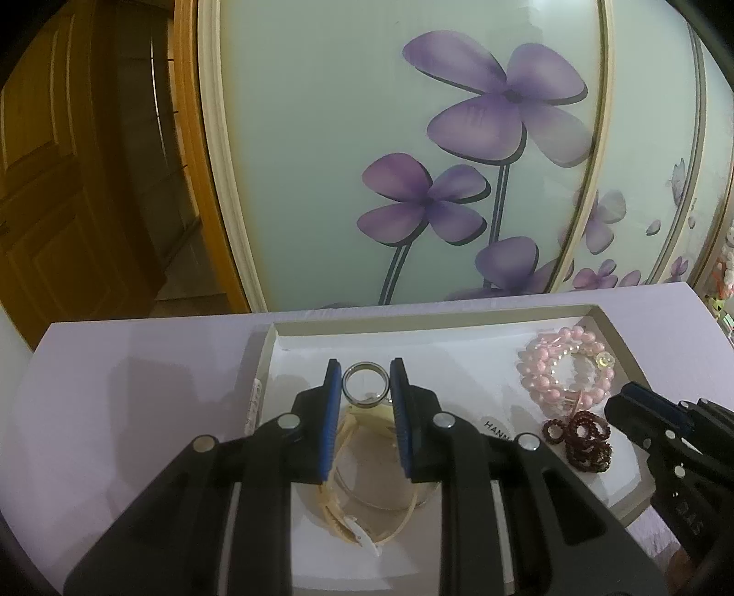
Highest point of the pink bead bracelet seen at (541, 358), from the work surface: 1.5 centimetres
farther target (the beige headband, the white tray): the white tray
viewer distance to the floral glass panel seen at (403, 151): 45.3 centimetres
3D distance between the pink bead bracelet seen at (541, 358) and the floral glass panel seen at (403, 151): 41.7 centimetres
